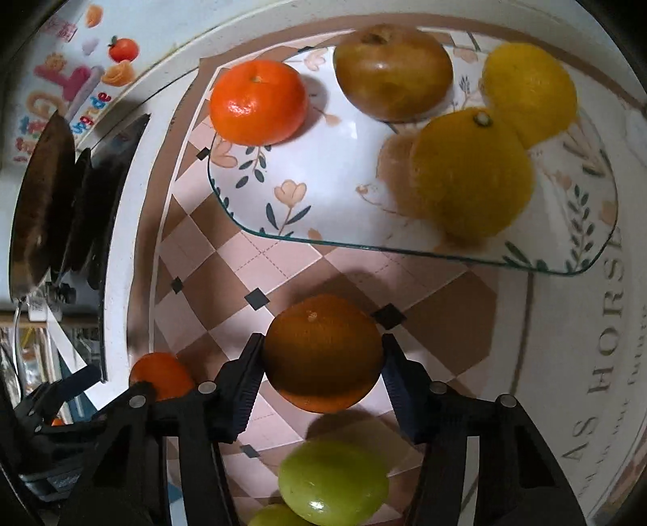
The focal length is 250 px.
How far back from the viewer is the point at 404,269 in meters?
0.131

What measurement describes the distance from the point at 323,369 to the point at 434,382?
0.136ft

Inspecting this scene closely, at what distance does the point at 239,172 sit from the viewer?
0.151m

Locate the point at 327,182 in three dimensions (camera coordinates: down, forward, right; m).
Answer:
(-0.054, 0.141, 0.003)

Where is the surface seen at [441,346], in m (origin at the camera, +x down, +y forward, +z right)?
(0.039, 0.120, 0.064)

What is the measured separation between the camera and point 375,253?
5.37 inches

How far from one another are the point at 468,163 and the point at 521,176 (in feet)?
0.077

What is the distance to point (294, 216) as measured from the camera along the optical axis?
0.136 m

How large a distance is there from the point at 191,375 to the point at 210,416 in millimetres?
132

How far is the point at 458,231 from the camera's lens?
3.47 inches

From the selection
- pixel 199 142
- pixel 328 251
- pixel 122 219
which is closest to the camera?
pixel 328 251

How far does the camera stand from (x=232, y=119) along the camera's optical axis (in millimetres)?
116

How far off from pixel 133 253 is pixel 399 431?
291 mm

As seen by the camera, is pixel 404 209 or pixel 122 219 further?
pixel 122 219

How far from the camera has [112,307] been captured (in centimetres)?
22.6

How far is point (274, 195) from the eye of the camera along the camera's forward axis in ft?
0.482

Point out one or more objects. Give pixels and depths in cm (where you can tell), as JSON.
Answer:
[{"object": "floral plate", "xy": [324, 170], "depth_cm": 14.2}, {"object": "brown fruit", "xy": [394, 72], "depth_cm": 8.4}, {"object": "dark orange", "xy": [322, 351], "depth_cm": 9.1}, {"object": "dark pan", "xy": [43, 198]}]

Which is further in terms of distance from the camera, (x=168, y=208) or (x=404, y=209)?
(x=168, y=208)
